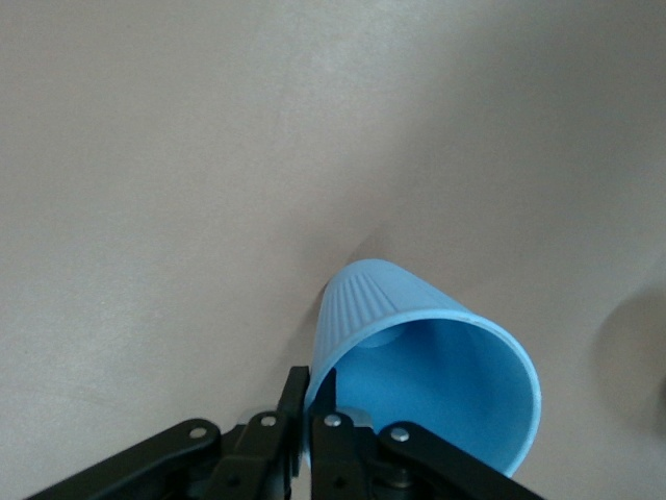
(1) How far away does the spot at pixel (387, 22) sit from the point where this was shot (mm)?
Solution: about 230 mm
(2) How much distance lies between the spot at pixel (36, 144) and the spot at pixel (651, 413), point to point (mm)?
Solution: about 431 mm
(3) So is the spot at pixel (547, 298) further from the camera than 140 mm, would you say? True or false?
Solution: true
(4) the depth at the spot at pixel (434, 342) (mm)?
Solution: about 220 mm
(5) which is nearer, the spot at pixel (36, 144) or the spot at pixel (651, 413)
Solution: the spot at pixel (36, 144)
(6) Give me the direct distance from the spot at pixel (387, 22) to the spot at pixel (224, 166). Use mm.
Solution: about 125 mm
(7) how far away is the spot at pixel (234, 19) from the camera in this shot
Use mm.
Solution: about 220 mm
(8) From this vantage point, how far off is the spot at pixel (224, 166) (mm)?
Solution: about 230 mm
